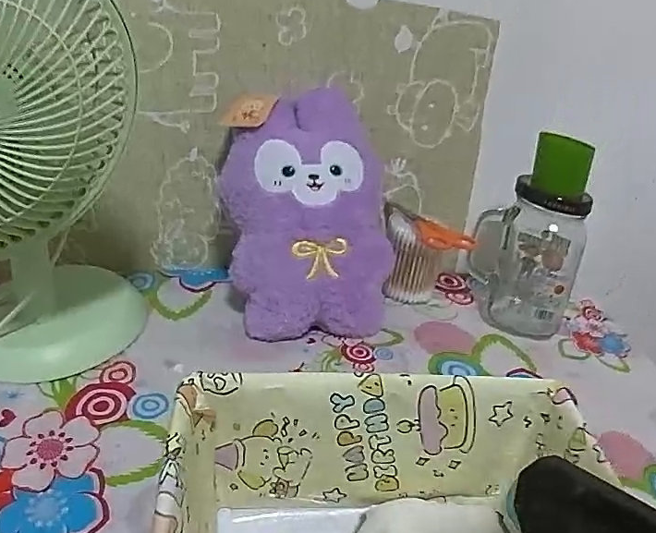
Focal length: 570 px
(1) distance camera the surface at column 103, row 65
(Unit: cm) Digits only.
Solution: 30.1
(2) In terms of distance from the camera, does the surface at column 609, row 454 exceed the surface at column 568, row 76? Reply YES or NO.
Solution: NO
(3) Judging from the image, how far is the surface at column 373, row 462 from the surface at column 633, row 521 (cm)? Digits only.
Solution: 21.1
